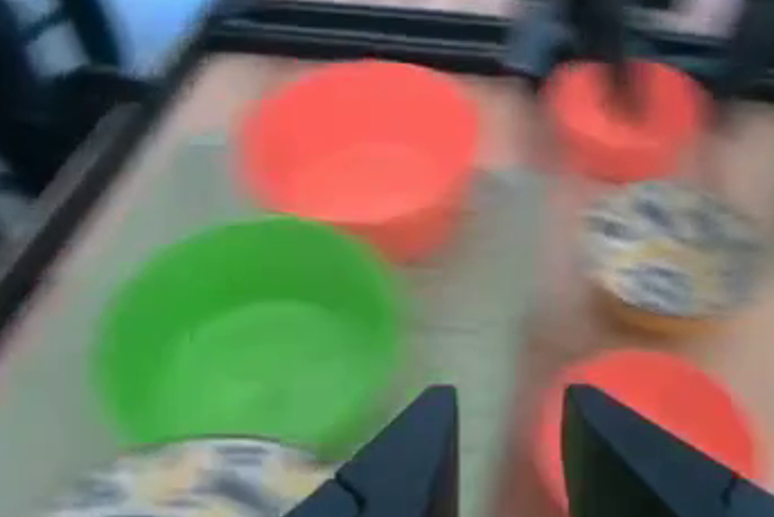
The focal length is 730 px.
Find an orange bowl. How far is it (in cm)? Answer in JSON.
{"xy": [626, 150], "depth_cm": 55.7}
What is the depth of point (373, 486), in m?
0.073
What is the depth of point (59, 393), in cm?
47.8
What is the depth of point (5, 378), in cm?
48.9
